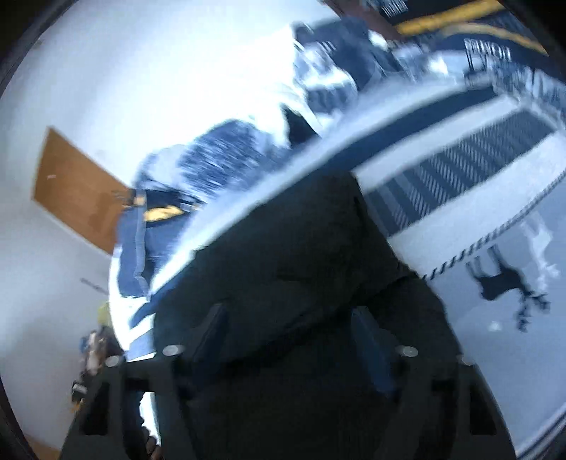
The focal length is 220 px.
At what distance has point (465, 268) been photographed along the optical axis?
0.590ft

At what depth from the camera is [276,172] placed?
54.6 centimetres

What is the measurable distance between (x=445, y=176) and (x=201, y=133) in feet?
2.320

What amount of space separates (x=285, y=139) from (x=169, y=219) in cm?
55.2

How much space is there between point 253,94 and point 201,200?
46.0 cm

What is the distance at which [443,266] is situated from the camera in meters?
0.200

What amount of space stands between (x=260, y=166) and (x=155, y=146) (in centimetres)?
144.4

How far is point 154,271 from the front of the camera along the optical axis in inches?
31.88

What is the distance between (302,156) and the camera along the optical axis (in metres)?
0.509

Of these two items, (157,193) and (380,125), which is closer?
(380,125)

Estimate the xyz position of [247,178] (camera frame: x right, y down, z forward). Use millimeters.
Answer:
(-125, -223, 652)

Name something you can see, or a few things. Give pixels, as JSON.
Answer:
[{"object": "horse motif", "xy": [506, 283]}]

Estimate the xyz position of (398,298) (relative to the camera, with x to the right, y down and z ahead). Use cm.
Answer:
(10.8, 4.7, 18.7)

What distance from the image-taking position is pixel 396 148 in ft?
1.077

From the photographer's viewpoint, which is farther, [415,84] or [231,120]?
[231,120]

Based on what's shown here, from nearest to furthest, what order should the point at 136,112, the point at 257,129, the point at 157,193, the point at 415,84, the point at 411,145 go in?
1. the point at 411,145
2. the point at 415,84
3. the point at 257,129
4. the point at 157,193
5. the point at 136,112

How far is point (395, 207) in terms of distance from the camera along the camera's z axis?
0.279 metres

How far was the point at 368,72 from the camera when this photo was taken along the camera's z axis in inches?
17.18
